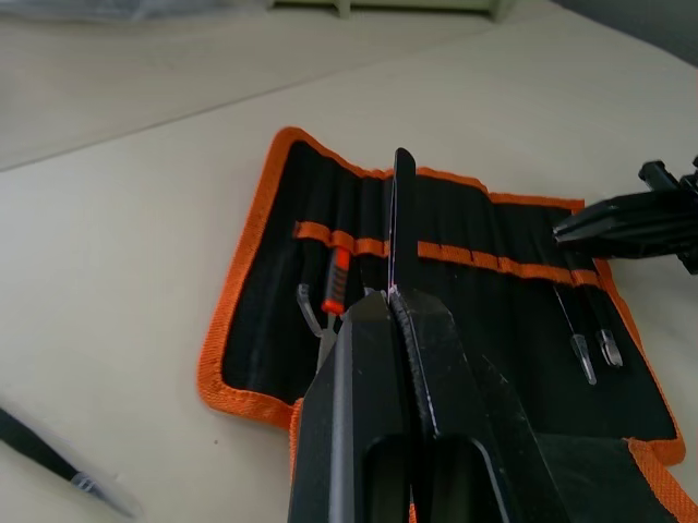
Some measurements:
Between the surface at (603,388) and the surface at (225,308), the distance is 18 cm.
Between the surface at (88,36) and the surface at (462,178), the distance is 28 cm.
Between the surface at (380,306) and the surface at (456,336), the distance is 2 cm.
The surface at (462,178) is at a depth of 28 cm.
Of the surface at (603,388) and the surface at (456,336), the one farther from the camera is the surface at (603,388).
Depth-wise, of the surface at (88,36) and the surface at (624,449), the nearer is the surface at (624,449).
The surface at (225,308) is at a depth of 18 cm.
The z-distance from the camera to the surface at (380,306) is 8 cm.
